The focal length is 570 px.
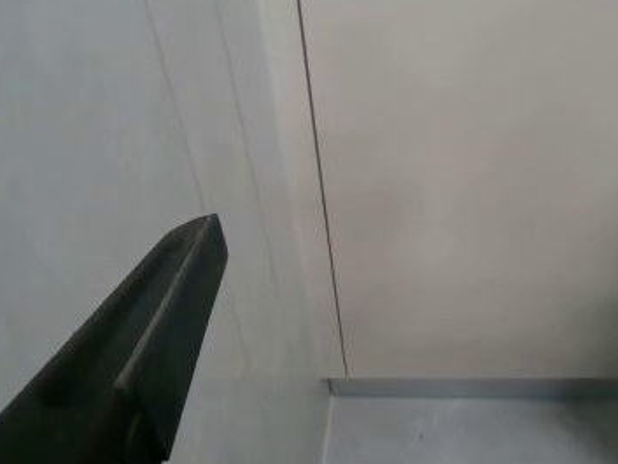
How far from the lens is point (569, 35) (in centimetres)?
44.3

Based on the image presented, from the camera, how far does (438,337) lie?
65.2cm

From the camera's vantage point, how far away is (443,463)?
70.8 centimetres

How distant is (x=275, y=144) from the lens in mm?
502

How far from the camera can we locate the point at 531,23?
1.448 ft

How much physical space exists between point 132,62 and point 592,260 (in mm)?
497

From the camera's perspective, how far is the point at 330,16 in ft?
1.498

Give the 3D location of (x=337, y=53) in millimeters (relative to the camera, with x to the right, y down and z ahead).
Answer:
(24, -146, 474)

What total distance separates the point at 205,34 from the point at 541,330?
496 mm

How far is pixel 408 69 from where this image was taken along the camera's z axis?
474 mm

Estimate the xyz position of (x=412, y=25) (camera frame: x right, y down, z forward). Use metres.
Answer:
(0.083, -0.165, 0.454)

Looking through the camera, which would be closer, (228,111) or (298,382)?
(228,111)

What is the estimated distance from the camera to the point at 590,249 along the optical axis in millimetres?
559

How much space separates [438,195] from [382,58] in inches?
5.62

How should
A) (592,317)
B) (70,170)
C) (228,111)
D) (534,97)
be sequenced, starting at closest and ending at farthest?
(70,170) < (228,111) < (534,97) < (592,317)

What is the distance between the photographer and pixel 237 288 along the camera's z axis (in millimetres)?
386

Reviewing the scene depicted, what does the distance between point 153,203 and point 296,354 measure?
1.095ft

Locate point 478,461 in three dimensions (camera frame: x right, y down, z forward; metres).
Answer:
(0.219, 0.298, 0.704)

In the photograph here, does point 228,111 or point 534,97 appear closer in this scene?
point 228,111

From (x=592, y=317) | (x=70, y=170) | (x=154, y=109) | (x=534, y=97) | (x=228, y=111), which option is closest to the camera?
(x=70, y=170)

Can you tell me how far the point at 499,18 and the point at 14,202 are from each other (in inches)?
15.22

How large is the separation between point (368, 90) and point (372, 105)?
15 millimetres

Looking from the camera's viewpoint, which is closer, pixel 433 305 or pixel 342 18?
pixel 342 18
